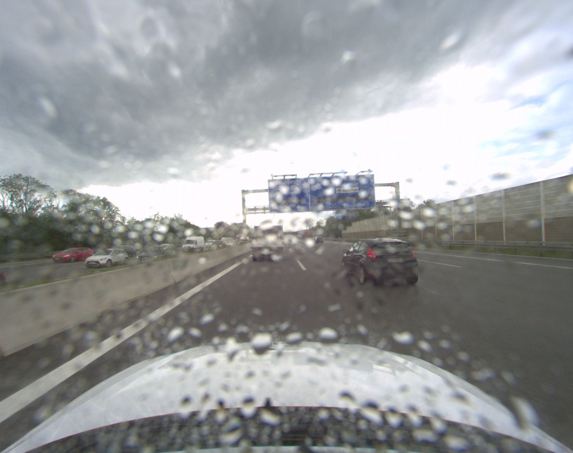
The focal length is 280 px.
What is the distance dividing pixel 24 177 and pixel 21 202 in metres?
12.7

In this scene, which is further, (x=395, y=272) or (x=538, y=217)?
(x=538, y=217)

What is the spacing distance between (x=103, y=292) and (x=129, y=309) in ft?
2.20

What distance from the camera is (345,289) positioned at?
26.9 feet

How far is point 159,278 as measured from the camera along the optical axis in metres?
8.63

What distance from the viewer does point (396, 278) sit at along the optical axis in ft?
23.0

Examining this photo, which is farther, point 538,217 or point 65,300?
point 538,217

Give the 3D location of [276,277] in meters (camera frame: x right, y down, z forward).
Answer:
(-0.39, 1.91, 10.58)

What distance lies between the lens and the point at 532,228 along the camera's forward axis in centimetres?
2497

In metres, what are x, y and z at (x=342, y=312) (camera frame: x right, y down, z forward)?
(1.14, 1.74, 5.76)

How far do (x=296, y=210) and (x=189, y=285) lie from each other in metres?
37.2

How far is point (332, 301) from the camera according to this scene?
21.6 ft

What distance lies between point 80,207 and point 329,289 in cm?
9129

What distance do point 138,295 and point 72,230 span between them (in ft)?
258

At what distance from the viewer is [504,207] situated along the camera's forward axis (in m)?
28.0

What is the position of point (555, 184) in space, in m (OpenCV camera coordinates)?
(20.95, -3.19, 23.01)

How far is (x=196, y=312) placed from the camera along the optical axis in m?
5.68

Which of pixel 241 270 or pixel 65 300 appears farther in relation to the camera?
pixel 241 270

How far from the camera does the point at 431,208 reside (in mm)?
41543

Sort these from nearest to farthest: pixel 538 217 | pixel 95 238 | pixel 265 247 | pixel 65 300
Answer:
pixel 65 300
pixel 265 247
pixel 538 217
pixel 95 238

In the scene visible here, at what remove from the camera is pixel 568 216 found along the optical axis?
22088 millimetres

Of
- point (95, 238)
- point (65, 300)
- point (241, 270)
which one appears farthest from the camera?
point (95, 238)

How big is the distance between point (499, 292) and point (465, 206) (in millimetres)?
30699
